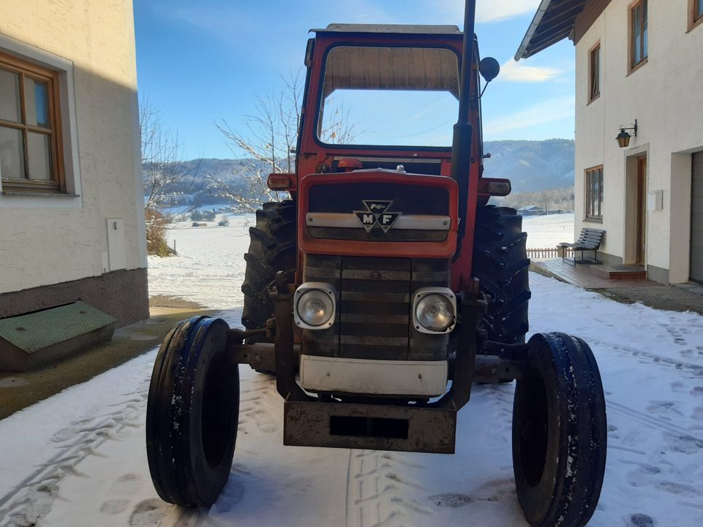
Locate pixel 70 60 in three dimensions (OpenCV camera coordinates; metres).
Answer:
(-2.76, -2.00, 5.51)

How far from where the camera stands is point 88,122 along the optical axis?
5838 millimetres

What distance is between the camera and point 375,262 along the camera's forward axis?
235cm

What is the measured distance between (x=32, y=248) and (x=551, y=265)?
9.39 meters

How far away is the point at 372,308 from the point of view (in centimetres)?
236

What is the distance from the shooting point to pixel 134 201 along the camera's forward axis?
6.64 metres

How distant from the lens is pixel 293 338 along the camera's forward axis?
252 cm

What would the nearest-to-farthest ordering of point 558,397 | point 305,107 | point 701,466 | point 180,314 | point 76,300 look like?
point 558,397
point 701,466
point 305,107
point 76,300
point 180,314

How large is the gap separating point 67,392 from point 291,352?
8.15ft

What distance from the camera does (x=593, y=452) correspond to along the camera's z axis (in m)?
2.20

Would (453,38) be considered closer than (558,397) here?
No

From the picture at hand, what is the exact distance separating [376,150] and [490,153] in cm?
74

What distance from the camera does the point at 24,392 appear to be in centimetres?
408

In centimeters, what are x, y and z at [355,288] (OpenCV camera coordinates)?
(2, 10, 236)

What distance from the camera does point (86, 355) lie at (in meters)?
5.12

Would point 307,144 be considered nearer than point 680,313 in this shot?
Yes

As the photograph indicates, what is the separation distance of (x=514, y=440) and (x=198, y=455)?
58.8 inches

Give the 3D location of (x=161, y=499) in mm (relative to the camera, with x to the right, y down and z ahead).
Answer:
(-888, 1103, 2634)

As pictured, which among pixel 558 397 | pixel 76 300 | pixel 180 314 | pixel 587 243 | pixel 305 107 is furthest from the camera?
pixel 587 243

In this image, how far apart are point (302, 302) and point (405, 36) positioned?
2135 mm

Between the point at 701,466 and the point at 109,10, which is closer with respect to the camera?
the point at 701,466

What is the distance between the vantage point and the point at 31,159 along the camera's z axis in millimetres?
5270

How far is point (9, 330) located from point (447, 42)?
404cm
